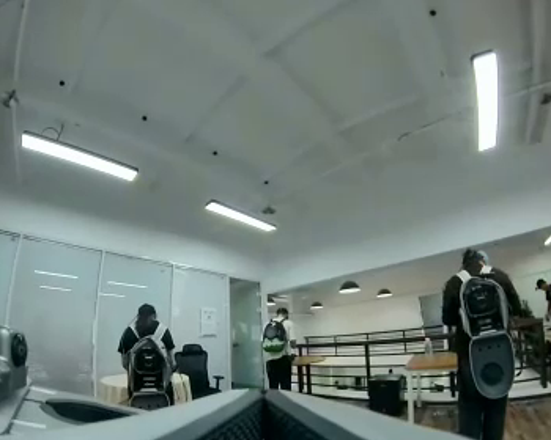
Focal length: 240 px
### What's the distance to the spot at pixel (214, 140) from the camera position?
120.1 in

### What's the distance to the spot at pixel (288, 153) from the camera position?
131.5 in

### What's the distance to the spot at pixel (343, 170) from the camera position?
143.2 in

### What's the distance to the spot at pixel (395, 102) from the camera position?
102.3 in

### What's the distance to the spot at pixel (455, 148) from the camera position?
118.0 in

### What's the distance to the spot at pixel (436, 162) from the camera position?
131.2 in

